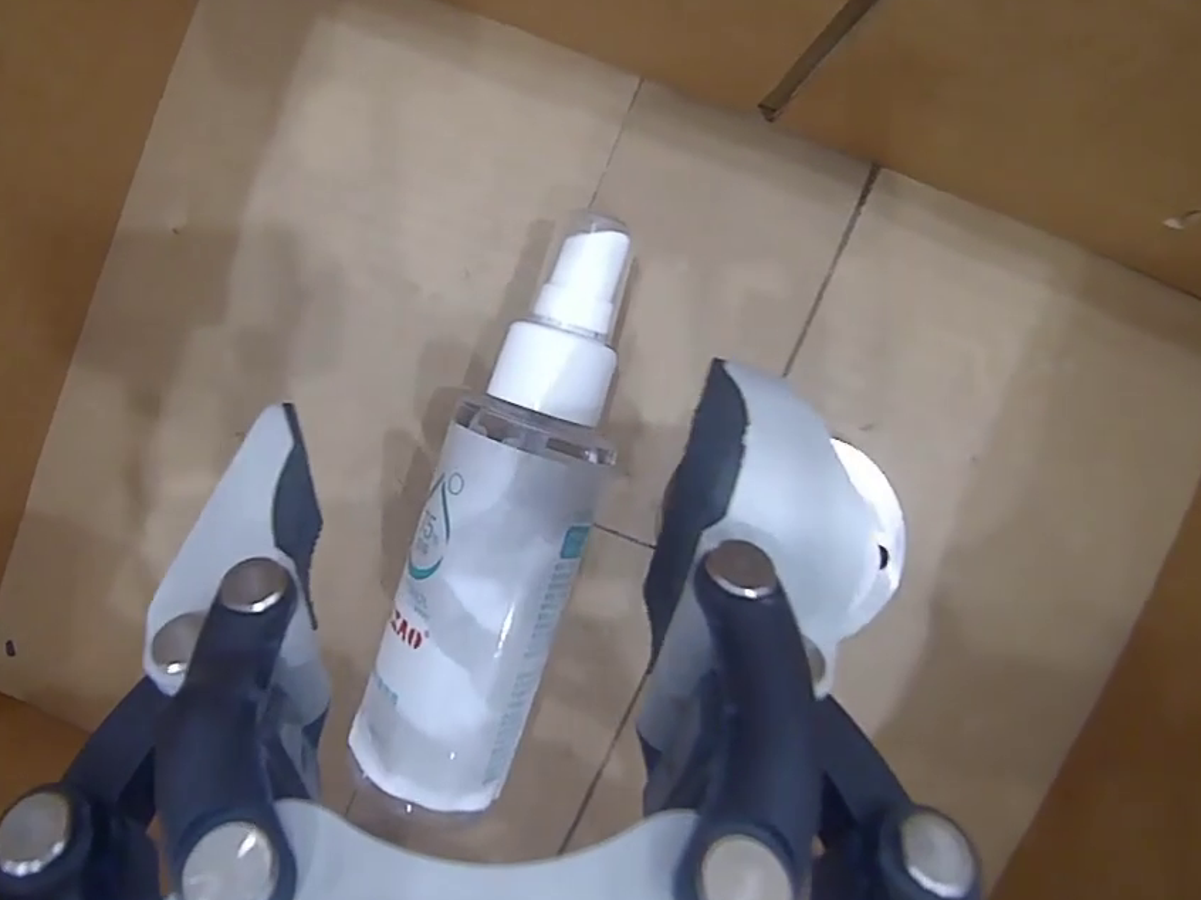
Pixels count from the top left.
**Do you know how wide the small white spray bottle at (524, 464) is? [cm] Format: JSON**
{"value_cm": 3.5}

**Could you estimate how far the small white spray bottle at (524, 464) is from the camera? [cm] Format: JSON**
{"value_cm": 14.1}

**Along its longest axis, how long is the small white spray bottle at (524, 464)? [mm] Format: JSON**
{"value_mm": 134}

